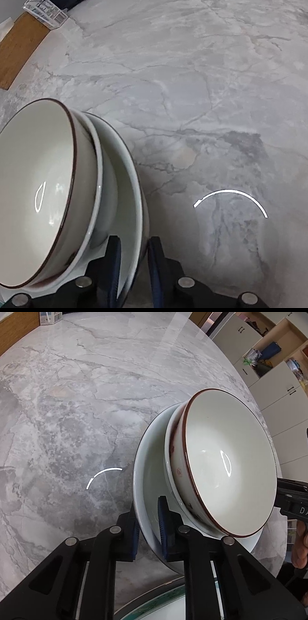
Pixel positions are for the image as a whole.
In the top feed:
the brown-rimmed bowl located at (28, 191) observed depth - 142 mm
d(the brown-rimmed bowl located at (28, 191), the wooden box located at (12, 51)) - 436 mm
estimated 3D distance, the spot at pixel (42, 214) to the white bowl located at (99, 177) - 81 mm
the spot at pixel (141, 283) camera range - 124 mm
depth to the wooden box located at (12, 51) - 374 mm
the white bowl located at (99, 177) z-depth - 95 mm
